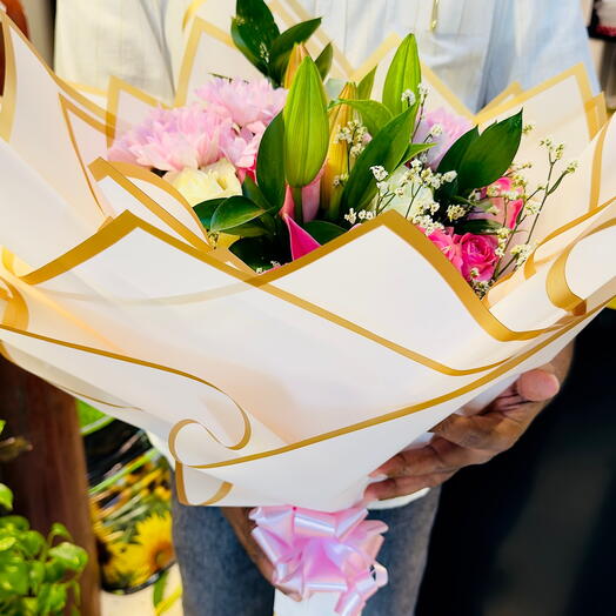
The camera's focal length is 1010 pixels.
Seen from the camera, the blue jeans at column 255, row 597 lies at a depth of 125 cm.
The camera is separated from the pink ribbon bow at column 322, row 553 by 93 cm.
